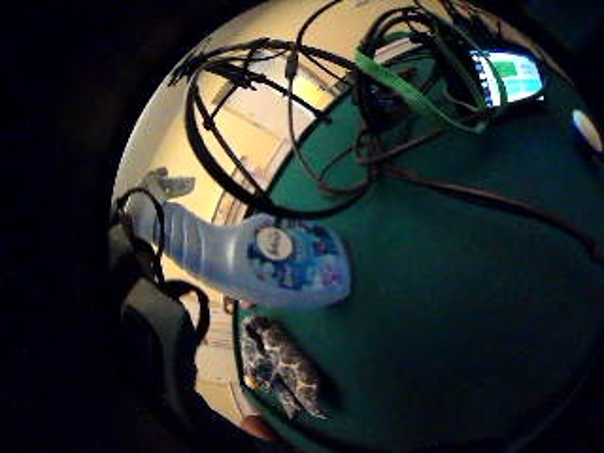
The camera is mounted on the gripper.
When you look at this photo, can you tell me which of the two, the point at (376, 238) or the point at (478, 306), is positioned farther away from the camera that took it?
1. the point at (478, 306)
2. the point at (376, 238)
2.
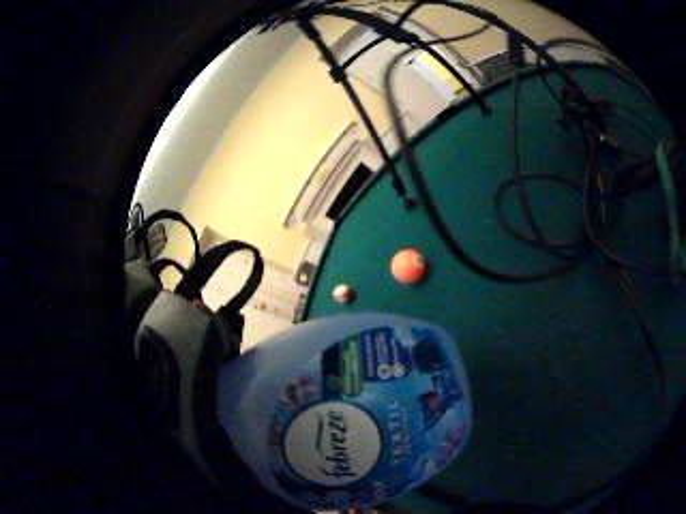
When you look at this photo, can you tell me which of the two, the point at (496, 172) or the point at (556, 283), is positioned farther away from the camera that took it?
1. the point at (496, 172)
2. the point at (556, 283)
1.
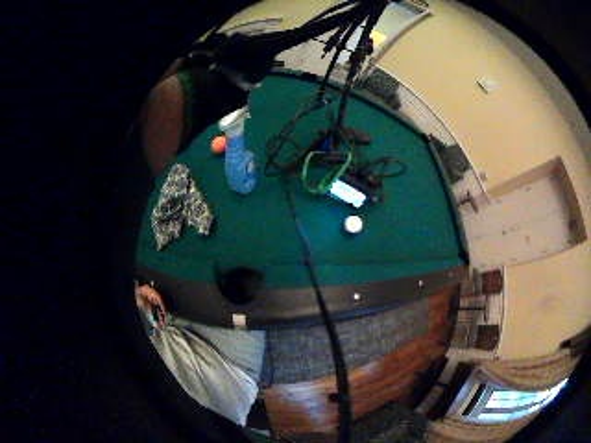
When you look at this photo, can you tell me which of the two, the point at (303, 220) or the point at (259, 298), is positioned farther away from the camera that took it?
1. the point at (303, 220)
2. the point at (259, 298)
1.
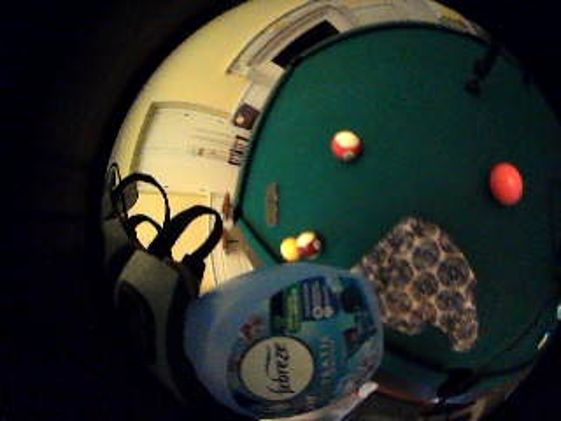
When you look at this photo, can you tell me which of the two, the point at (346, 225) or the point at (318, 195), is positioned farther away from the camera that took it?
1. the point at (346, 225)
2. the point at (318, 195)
2.
